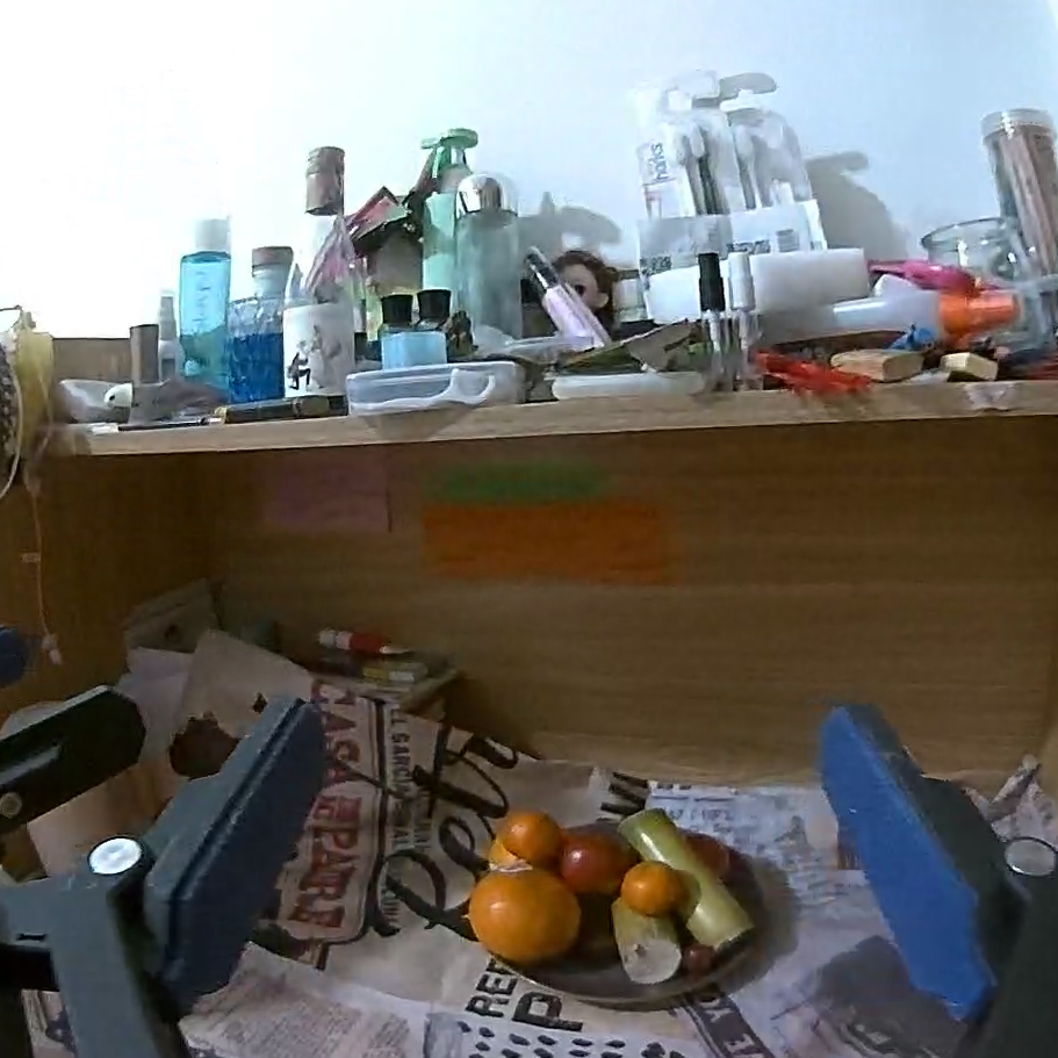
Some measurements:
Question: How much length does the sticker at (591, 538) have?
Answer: approx. 205mm

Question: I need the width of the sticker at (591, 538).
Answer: approx. 62mm

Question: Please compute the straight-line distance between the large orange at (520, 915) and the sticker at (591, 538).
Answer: approx. 290mm

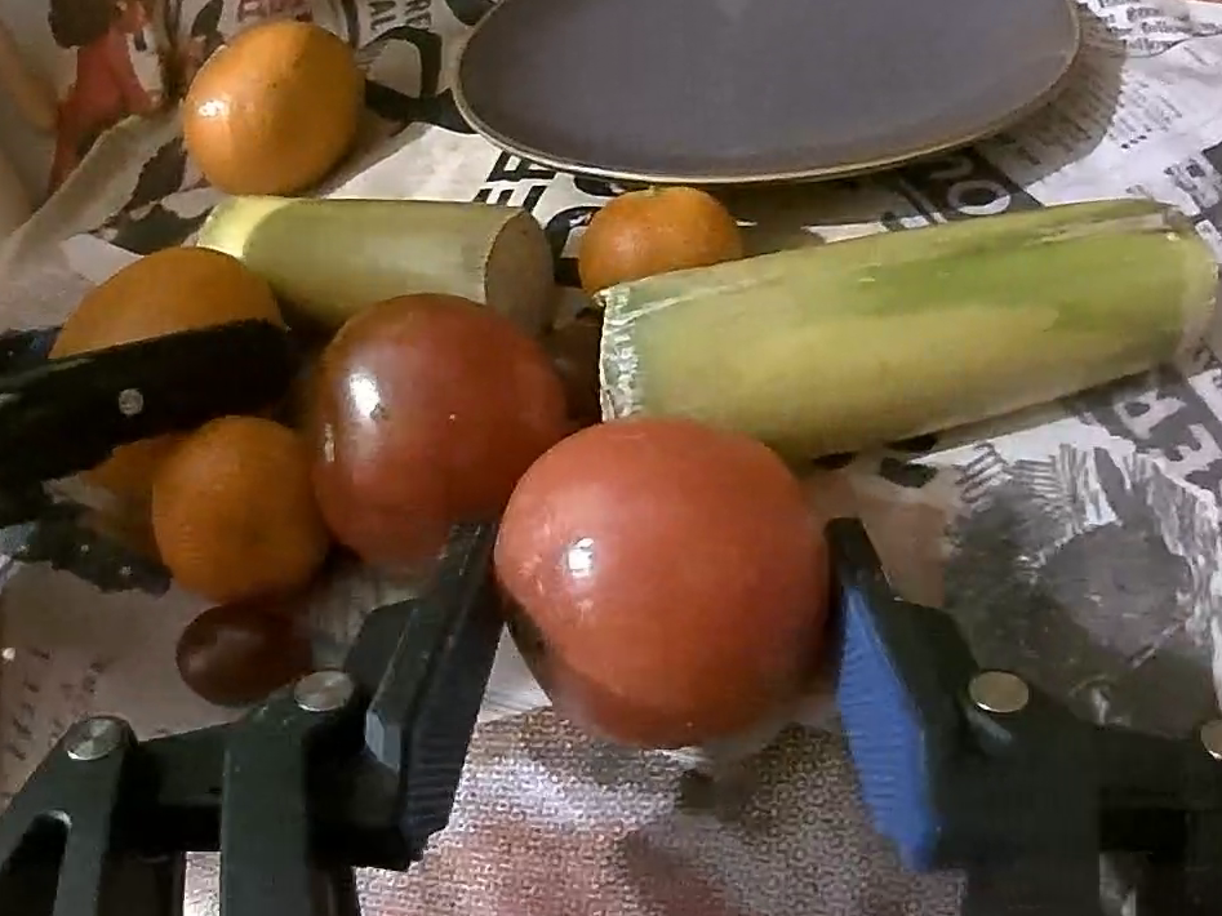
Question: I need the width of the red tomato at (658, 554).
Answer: approx. 39mm

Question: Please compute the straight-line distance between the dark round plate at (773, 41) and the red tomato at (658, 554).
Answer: approx. 200mm

